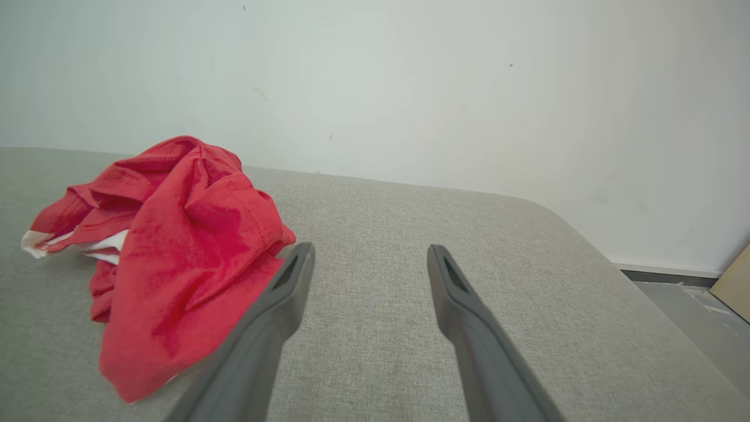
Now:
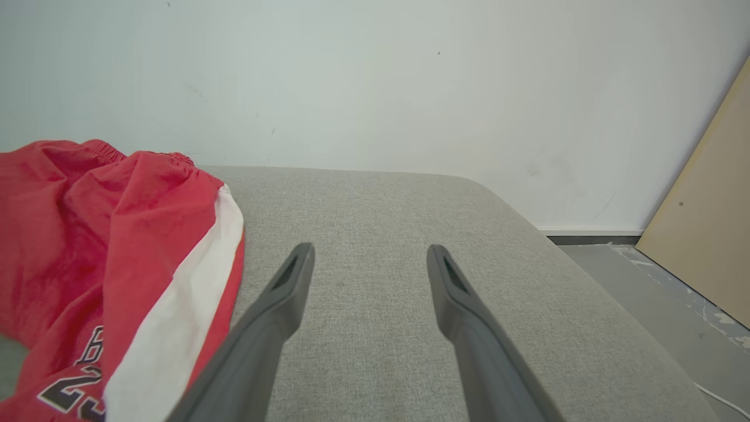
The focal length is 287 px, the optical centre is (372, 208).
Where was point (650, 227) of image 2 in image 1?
[729, 270]
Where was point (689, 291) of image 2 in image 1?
out of view
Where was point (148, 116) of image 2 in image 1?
[214, 114]
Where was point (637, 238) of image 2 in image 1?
[713, 281]
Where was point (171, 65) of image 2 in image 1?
[240, 67]
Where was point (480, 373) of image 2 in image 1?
on the gripper
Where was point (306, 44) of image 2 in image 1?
[371, 51]
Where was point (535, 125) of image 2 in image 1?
[611, 147]
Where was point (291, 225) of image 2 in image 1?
[355, 245]
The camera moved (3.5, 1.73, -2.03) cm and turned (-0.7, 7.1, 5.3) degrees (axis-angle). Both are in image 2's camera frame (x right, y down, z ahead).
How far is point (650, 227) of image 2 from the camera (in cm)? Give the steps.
In image 1: (729, 270)
Lens distortion: too large to triangulate
Depth ≈ 93.9 cm
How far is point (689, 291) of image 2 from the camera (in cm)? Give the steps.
In image 1: out of view, so can't triangulate
Depth ≈ 80.0 cm
